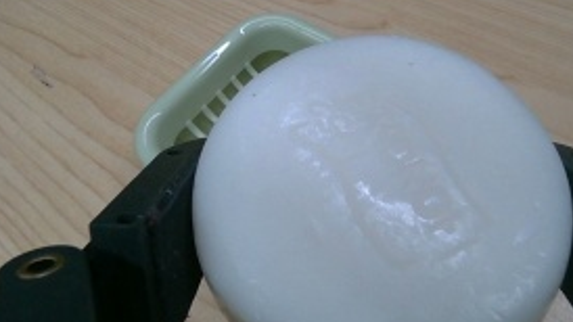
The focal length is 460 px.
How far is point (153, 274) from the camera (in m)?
0.067
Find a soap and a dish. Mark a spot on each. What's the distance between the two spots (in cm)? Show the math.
Soap: at (381, 216), depth ≈ 7.0 cm
Dish: at (203, 99), depth ≈ 17.8 cm
Gap across the image ≈ 6.5 cm
Depth gap = 17.8 − 7.0 = 10.8 cm
Straight-line distance = √(gap across the image² + depth gap²) = √(6.5² + 10.8²) = 12.6 cm
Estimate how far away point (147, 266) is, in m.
0.066
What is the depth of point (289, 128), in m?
0.077
